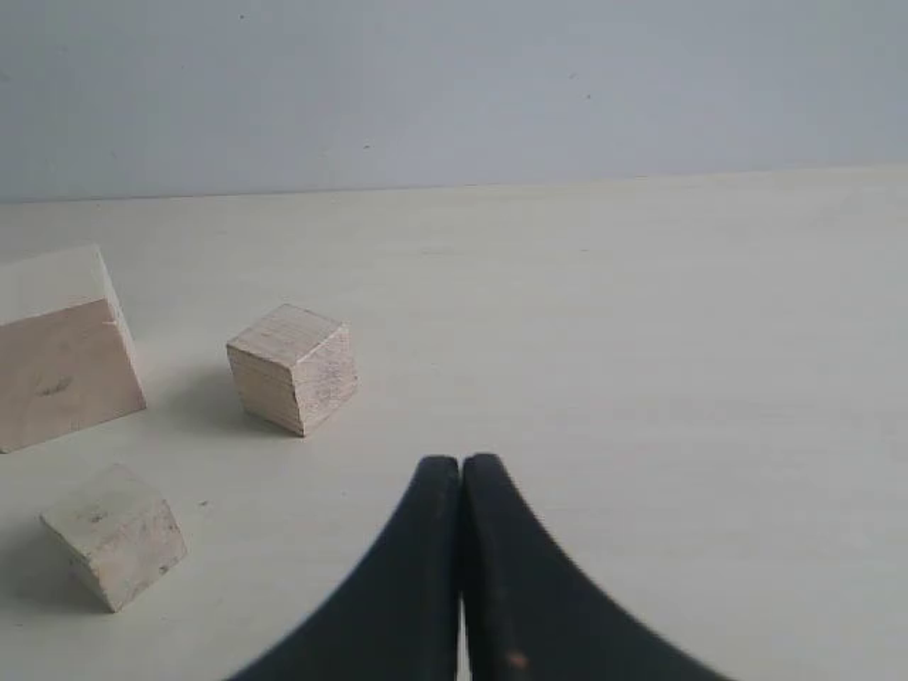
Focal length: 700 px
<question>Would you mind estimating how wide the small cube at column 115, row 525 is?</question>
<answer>Around 51 millimeters</answer>
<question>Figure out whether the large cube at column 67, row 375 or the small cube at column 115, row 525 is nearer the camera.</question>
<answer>The small cube</answer>
